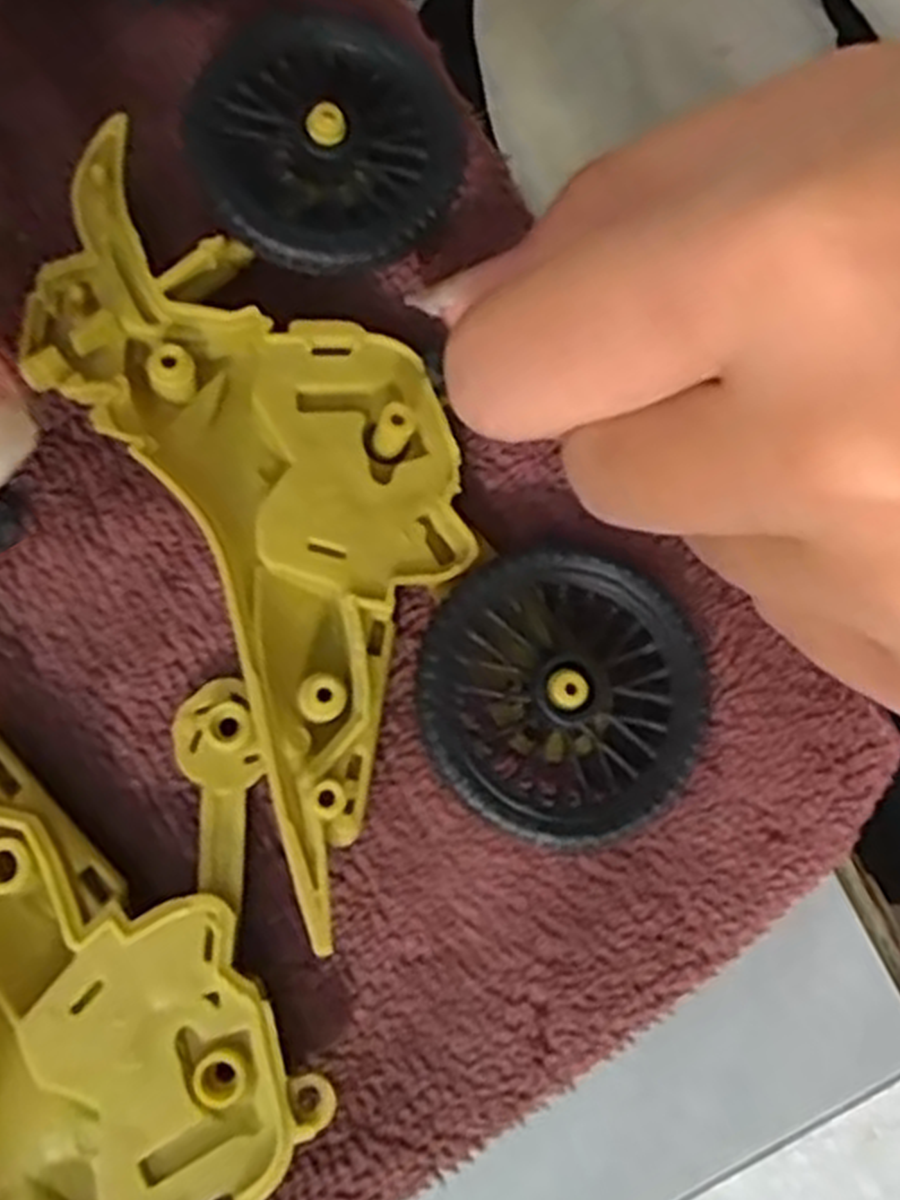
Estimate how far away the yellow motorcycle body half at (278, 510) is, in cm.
14.1
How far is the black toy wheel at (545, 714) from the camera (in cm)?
13.6
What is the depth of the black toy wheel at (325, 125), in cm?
15.2
